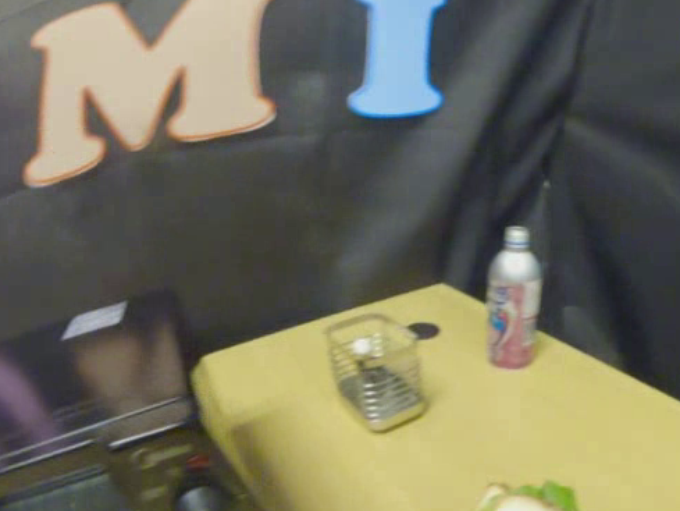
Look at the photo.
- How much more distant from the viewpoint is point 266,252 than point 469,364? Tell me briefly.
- Seen from the camera, point 266,252 lies further off than point 469,364 by about 17.1 centimeters.
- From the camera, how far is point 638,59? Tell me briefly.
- Relative to the camera, point 638,59 sits at a depth of 63.6 centimeters.
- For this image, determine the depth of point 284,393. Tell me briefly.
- Looking through the camera, point 284,393 is about 56.0 centimeters away.
